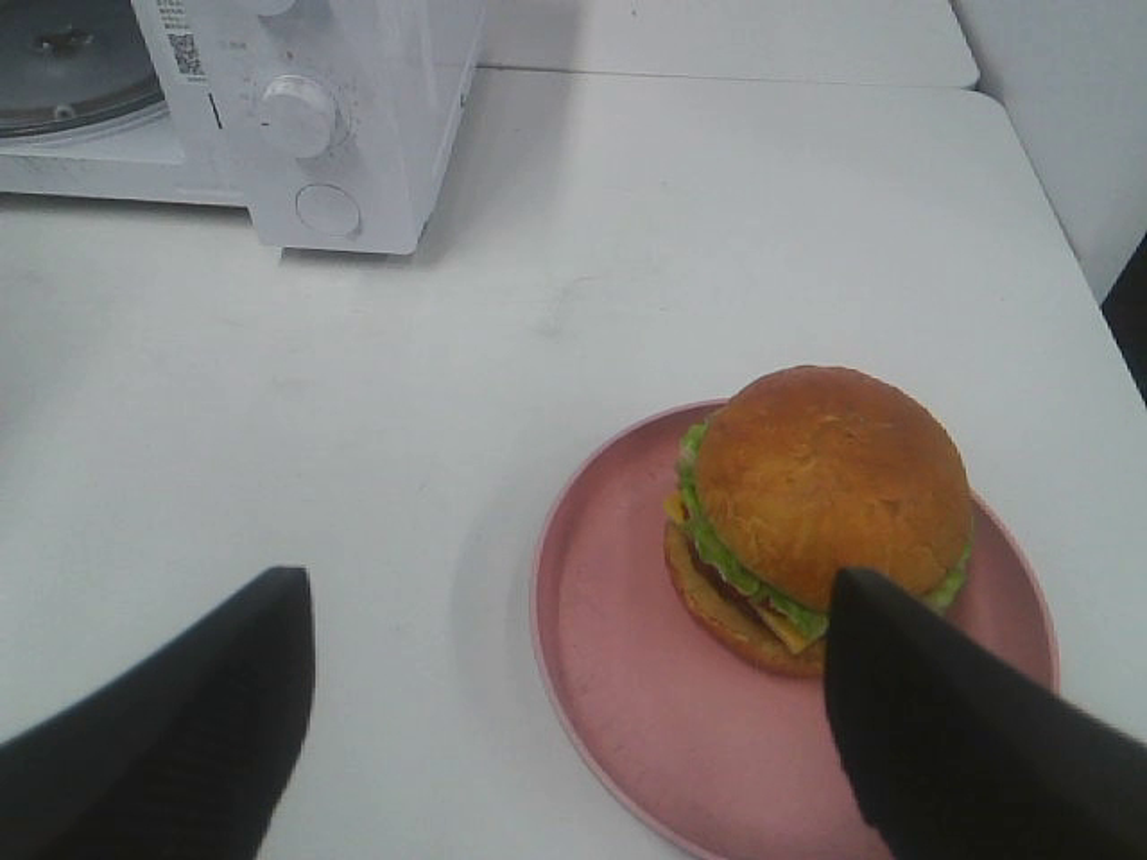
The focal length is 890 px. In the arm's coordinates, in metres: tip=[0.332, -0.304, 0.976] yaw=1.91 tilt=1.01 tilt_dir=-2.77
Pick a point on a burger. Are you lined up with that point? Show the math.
Burger: pixel (823, 511)
Going straight down, the gripper lands: below the image
Gap right in the image ≈ 0.078 m
Gap up in the image ≈ 0.097 m
Image right, in the arm's axes = (cos(yaw), sin(yaw)) = (cos(1.91), sin(1.91)) = (-0.333, 0.943)
Image up, in the arm's axes = (-sin(yaw), cos(yaw)) = (-0.943, -0.333)
Move = gap right × image right + gap up × image up = 0.078 × (-0.333, 0.943) + 0.097 × (-0.943, -0.333) = (-0.117, 0.041) m
New position = tip + move = (0.332, -0.304) + (-0.117, 0.041) = (0.215, -0.263) m
Length of the move = √((-0.117)² + 0.041²) = 0.124 m
Lined up (within 0.02 m)? 0.124 ≥ 0.02, so no
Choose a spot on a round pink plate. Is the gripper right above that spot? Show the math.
Round pink plate: pixel (619, 665)
Going straight down, the gripper lands: below the image
Gap right in the image ≈ 0.014 m
Gap up in the image ≈ 0.085 m
Image right, in the arm's axes = (cos(yaw), sin(yaw)) = (cos(1.91), sin(1.91)) = (-0.333, 0.943)
Image up, in the arm's axes = (-sin(yaw), cos(yaw)) = (-0.943, -0.333)
Move = gap right × image right + gap up × image up = 0.014 × (-0.333, 0.943) + 0.085 × (-0.943, -0.333) = (-0.085, -0.015) m
New position = tip + move = (0.332, -0.304) + (-0.085, -0.015) = (0.247, -0.319) m
Length of the move = √((-0.085)² + (-0.015)²) = 0.086 m
Lined up (within 0.02 m)? 0.086 ≥ 0.02, so no
